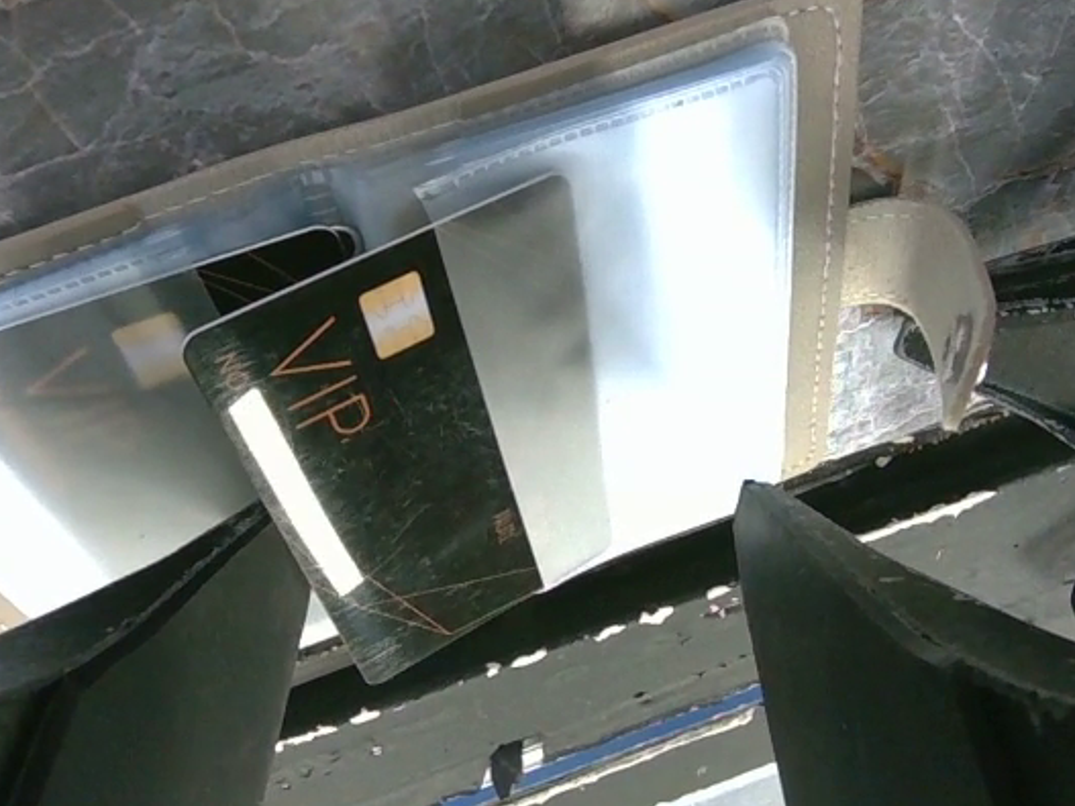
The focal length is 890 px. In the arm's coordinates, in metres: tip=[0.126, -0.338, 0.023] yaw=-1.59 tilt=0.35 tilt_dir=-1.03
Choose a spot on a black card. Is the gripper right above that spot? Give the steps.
Black card: pixel (337, 378)
Spot straight below the gripper: (520, 502)
Error right in the image ≈ -0.027 m
Error up in the image ≈ 0.036 m
Image right, in the arm's axes = (cos(yaw), sin(yaw)) = (cos(-1.59), sin(-1.59)) = (-0.019, -1.000)
Image up, in the arm's axes = (-sin(yaw), cos(yaw)) = (1.000, -0.019)
Move = error right × image right + error up × image up = -0.027 × (-0.019, -1.000) + 0.036 × (1.000, -0.019) = (0.037, 0.026) m
Goal = tip + move = (0.126, -0.338) + (0.037, 0.026) = (0.163, -0.312) m
Distance to move = √(0.037² + 0.026²) = 0.045 m
Lined up (within 0.02 m)? 0.045 ≥ 0.02, so no
